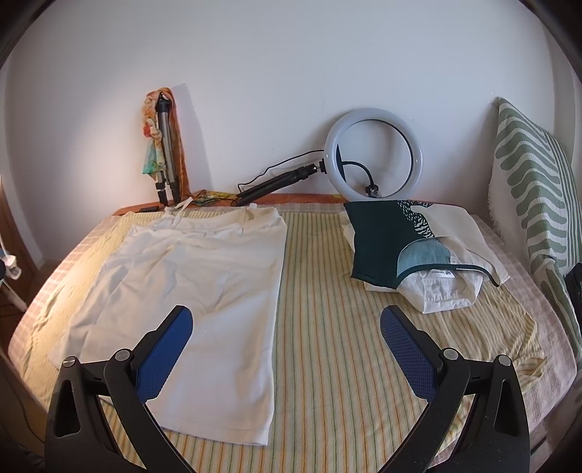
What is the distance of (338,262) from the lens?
13.70 inches

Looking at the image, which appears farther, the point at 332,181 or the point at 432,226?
the point at 332,181

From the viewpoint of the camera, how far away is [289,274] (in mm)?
330

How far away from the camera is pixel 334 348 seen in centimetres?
22.9

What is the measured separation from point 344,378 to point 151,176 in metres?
0.620

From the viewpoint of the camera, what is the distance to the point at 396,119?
1.372 feet

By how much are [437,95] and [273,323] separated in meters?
0.642

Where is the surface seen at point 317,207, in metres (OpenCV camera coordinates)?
(0.070, -0.073, 0.503)

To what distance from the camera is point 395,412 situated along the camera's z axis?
154 mm

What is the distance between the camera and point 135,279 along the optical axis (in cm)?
31.3

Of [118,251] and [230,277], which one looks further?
[118,251]

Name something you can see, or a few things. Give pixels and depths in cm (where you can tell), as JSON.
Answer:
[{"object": "green-and-white pillow", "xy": [535, 189]}, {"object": "white folded garment", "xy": [440, 291], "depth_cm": 25.0}, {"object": "ring light", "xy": [373, 153]}]

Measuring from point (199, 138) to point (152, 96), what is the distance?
0.179m

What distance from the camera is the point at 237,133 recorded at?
50.0 cm

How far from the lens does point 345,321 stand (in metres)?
0.258

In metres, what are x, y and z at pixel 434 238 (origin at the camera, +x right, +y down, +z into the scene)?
(0.240, 0.000, 0.302)

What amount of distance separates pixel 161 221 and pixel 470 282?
62.9cm

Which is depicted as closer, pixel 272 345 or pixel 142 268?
pixel 272 345
